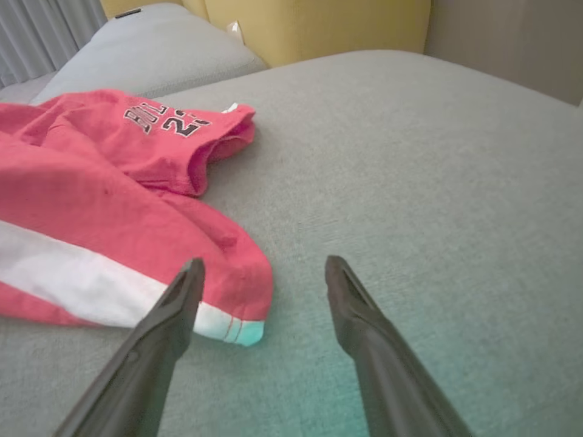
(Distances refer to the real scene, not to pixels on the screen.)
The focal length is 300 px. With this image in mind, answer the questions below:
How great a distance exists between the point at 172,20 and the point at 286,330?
4.524ft

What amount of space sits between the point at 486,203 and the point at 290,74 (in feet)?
0.96

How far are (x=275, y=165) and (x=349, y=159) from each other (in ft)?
0.17

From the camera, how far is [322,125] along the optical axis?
0.26 meters

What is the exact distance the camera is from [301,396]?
0.12 metres

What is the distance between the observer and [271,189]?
7.93 inches

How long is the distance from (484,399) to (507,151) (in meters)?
0.17

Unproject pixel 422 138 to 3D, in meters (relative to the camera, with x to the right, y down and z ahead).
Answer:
(0.096, -0.059, 0.237)

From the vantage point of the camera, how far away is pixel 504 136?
9.20 inches

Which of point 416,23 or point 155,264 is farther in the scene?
point 416,23

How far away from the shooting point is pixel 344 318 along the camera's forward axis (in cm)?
8.5

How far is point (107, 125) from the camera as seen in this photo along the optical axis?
22.1cm

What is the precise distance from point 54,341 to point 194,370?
75mm

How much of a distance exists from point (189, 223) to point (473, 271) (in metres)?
0.14

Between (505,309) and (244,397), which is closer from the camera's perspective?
(244,397)

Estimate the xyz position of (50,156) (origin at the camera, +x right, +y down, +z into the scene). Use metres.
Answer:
(-0.133, -0.035, 0.154)

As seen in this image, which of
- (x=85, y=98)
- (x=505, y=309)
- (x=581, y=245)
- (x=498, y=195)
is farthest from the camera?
(x=85, y=98)

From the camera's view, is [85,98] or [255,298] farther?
[85,98]

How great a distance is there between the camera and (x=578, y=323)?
5.25 inches

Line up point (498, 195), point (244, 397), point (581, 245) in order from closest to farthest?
point (244, 397) → point (581, 245) → point (498, 195)

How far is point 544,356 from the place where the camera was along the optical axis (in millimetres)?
126

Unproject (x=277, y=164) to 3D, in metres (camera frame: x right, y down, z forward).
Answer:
(-0.010, -0.039, 0.221)

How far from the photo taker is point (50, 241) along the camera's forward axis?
0.477 ft
